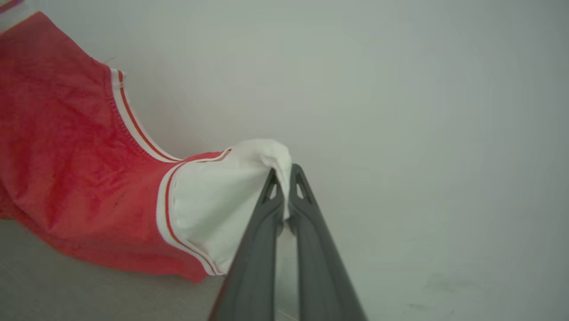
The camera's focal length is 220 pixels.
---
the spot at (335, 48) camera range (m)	0.246
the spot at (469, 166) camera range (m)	0.272
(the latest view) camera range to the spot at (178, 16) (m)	0.259
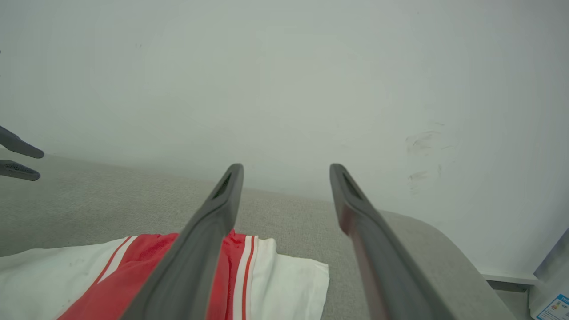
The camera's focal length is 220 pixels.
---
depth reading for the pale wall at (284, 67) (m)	0.514
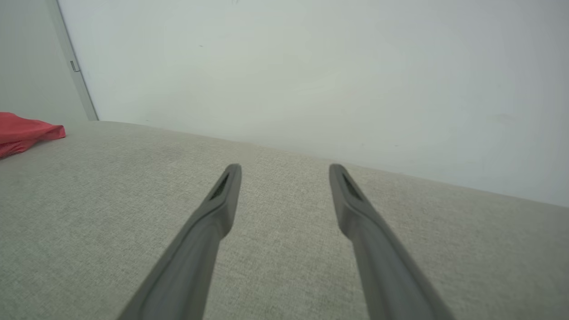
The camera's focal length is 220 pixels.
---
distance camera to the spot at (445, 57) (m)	0.384
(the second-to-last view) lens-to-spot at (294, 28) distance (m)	0.482
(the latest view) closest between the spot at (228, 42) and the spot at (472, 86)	spot at (472, 86)
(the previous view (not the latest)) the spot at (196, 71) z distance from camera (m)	0.534
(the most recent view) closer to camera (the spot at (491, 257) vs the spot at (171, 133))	spot at (491, 257)
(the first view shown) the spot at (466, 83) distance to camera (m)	0.236
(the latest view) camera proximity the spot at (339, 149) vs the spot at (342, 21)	spot at (342, 21)
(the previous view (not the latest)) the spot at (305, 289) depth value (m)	0.247
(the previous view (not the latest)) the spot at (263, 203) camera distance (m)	0.399
